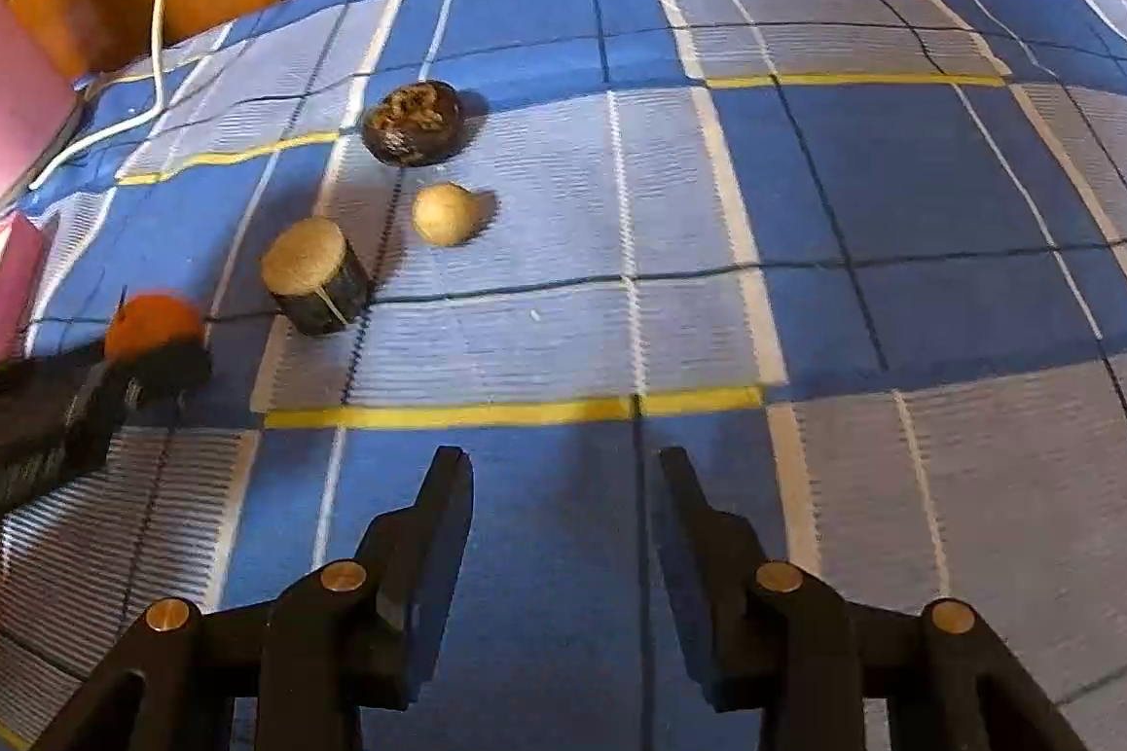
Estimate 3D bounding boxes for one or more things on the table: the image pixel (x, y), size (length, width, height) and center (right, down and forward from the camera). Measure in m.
small beige ball: [444, 213], [0.022, 0.016, 0.016], [-0.042, -0.057, 0.209] m

